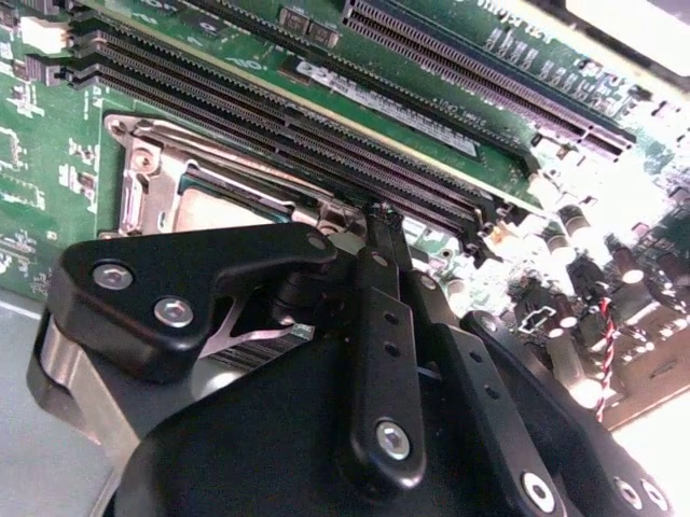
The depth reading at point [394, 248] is 134 millimetres.
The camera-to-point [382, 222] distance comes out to 147 millimetres.
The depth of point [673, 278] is 147 millimetres.
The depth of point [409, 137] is 108 millimetres.
